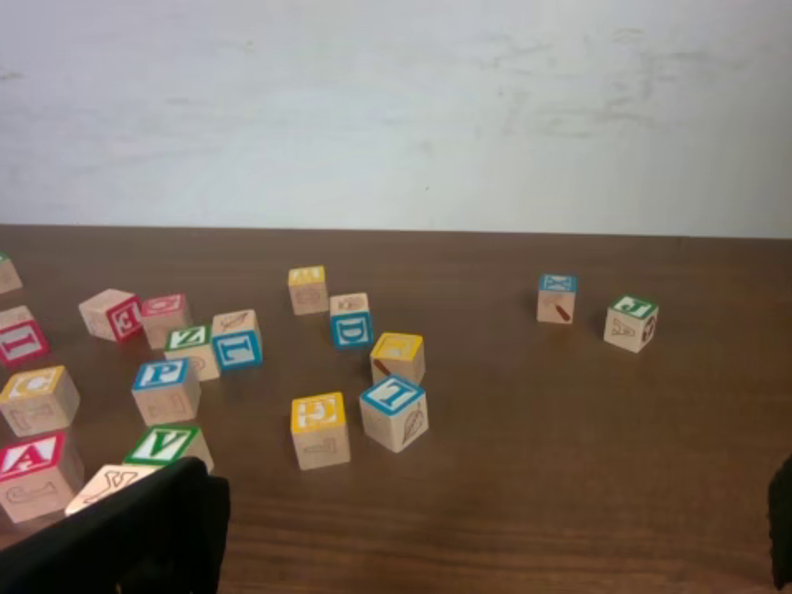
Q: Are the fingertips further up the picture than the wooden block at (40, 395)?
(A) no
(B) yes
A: A
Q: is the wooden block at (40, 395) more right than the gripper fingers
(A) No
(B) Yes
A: A
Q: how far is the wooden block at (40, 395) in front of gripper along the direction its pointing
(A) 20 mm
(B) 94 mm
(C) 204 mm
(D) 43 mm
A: C
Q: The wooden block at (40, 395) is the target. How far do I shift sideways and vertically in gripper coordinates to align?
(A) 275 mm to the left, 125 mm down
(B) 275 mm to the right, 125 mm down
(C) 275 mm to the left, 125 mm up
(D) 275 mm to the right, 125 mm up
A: A
